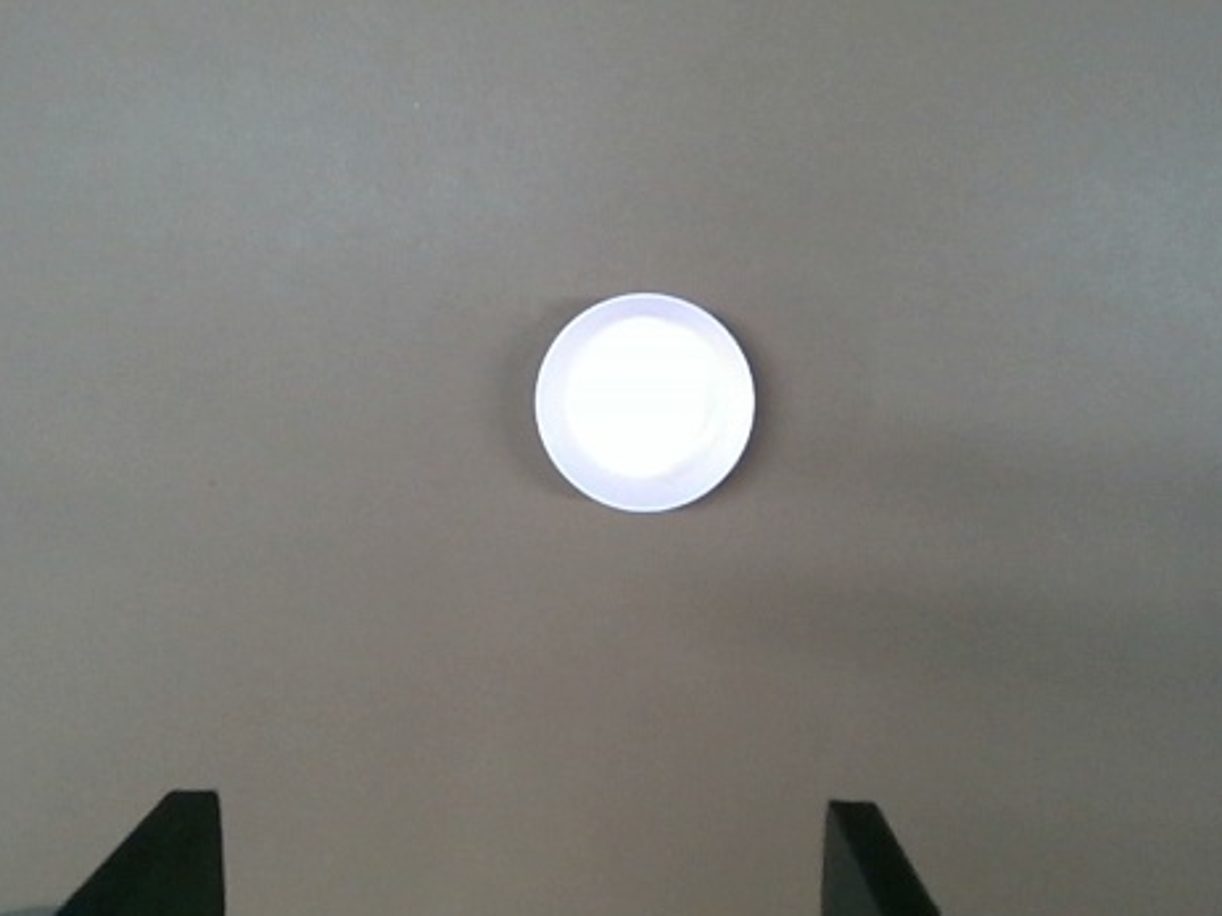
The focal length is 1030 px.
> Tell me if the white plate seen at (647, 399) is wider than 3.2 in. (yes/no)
yes
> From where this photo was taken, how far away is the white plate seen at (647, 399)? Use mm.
It's roughly 593 mm from the lens.
